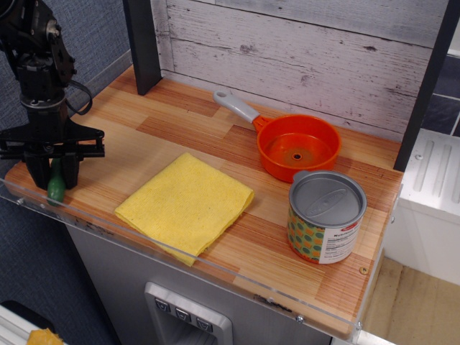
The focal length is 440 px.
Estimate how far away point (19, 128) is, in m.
0.436
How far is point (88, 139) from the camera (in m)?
0.439
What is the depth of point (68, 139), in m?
0.433
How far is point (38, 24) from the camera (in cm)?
33.5
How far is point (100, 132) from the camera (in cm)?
44.8
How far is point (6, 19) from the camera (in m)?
0.286
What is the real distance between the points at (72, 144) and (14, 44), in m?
0.123
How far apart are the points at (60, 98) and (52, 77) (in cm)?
2.4
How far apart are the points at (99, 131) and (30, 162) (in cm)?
7.4
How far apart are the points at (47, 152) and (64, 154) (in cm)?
1.9
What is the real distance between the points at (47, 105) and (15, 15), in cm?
11.8
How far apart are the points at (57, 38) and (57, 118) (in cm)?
7.8
